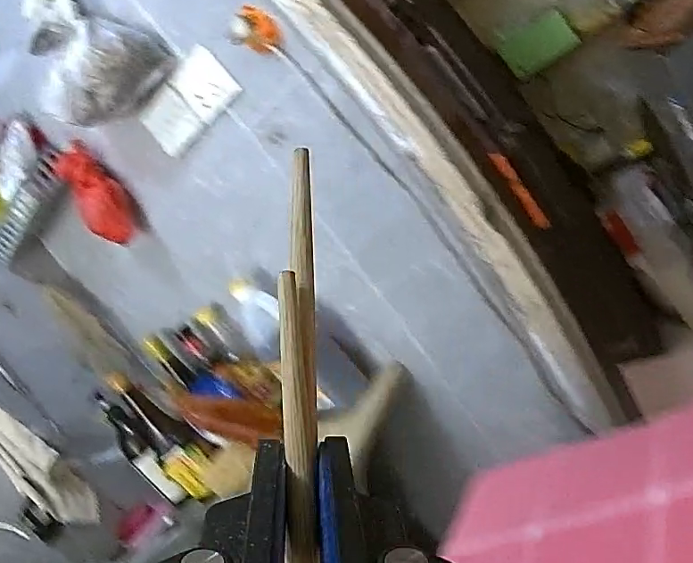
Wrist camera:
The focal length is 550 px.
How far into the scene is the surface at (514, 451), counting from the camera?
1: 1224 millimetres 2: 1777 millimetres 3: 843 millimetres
3
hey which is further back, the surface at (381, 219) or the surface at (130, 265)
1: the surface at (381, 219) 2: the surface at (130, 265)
2
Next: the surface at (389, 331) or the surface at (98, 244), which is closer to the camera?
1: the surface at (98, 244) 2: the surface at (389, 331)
2
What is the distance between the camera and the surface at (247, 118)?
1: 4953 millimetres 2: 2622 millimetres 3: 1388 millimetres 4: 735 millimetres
4
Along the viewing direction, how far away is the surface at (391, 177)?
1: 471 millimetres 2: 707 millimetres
2
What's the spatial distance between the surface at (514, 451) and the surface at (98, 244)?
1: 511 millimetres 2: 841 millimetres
2
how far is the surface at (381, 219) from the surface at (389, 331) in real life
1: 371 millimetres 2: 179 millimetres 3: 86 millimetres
2
